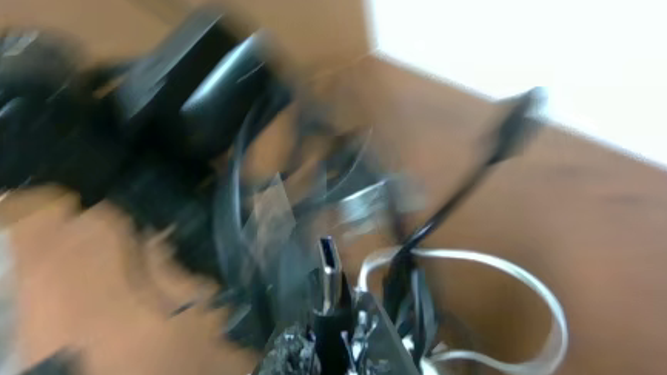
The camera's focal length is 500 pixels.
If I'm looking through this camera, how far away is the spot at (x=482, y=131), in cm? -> approx. 78.4 centimetres
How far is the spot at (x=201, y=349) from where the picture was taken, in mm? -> approx. 563 millimetres
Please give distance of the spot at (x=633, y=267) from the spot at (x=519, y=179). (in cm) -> approx. 18.3 centimetres
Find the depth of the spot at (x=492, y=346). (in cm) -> approx. 50.4 centimetres
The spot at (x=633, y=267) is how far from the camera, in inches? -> approx. 21.4 inches
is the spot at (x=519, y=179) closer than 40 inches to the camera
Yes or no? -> yes
